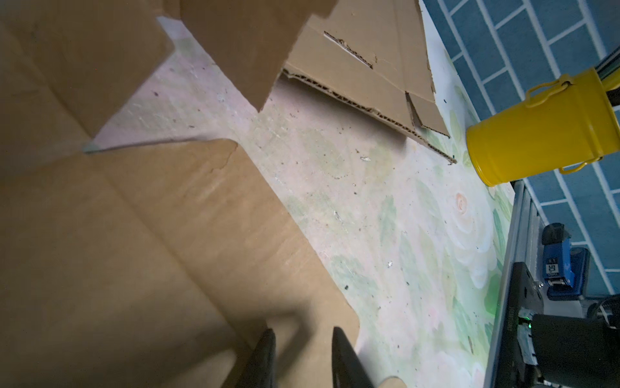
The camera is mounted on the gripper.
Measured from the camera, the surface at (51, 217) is 7.5 centimetres away.
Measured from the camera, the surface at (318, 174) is 14.6 centimetres away.
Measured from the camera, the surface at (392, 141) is 20.6 centimetres away.
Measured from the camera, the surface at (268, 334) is 8.8 centimetres away.
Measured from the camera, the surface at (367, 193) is 17.0 centimetres away.
